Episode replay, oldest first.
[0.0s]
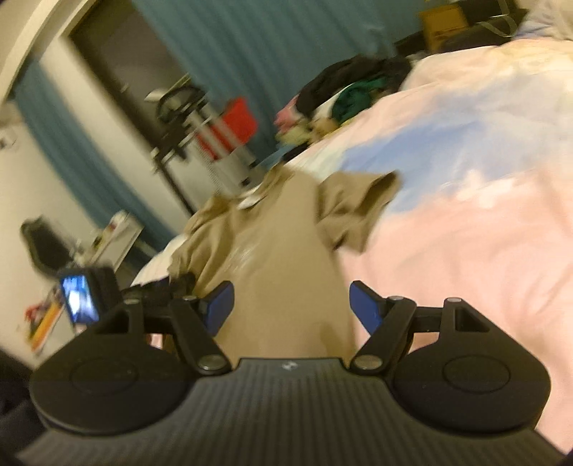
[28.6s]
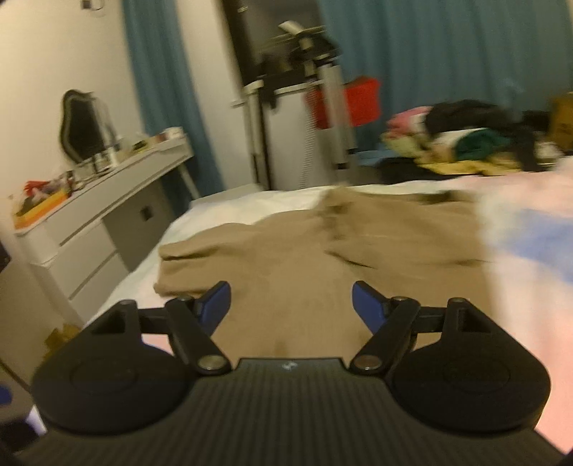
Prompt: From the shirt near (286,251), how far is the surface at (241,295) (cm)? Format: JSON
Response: {"estimate_cm": 10}

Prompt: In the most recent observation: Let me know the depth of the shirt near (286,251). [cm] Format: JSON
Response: {"estimate_cm": 41}

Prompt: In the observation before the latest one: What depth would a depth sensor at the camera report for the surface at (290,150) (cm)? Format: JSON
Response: {"estimate_cm": 145}

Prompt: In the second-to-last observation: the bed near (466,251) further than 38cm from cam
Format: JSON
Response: {"estimate": false}

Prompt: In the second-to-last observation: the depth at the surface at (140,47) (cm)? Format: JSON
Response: {"estimate_cm": 147}

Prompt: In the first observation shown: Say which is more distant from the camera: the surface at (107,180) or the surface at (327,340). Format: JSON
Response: {"estimate": "surface at (107,180)"}

